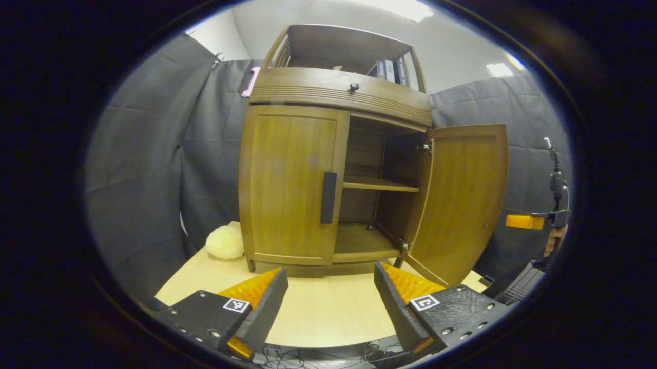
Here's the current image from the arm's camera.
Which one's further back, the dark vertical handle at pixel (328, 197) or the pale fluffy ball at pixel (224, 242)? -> the pale fluffy ball
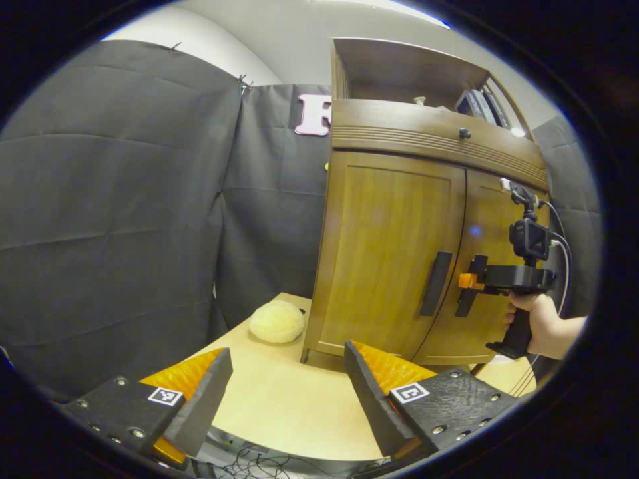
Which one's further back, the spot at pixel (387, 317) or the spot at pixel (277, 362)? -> the spot at pixel (277, 362)
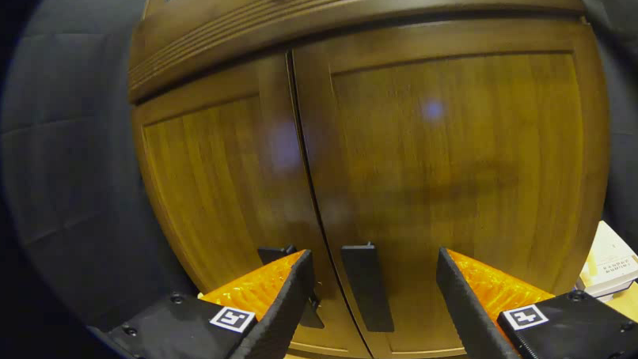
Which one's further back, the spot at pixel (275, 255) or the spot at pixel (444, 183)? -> the spot at pixel (275, 255)
